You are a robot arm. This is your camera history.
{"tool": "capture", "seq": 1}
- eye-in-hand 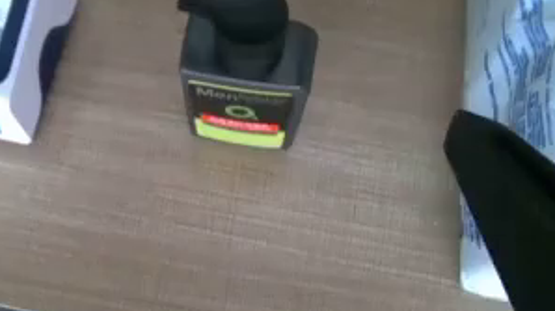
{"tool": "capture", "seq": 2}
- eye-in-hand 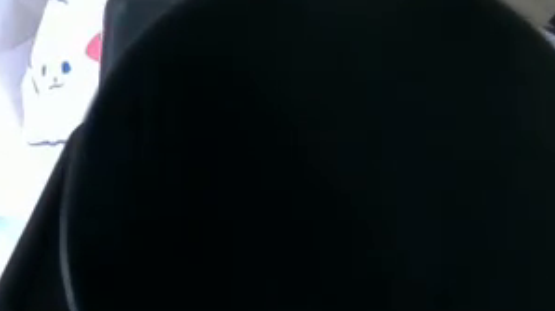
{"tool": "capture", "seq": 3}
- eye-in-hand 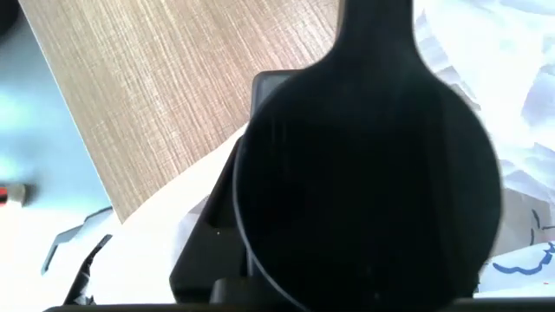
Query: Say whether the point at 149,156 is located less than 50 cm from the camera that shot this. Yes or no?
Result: Yes
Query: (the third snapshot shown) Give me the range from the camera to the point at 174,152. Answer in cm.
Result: 26.6 cm
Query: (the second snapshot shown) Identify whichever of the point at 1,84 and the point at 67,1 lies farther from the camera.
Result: The point at 1,84
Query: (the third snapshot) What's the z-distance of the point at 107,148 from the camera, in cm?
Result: 27.2 cm
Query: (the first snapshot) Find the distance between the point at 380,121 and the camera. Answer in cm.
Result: 41.8 cm
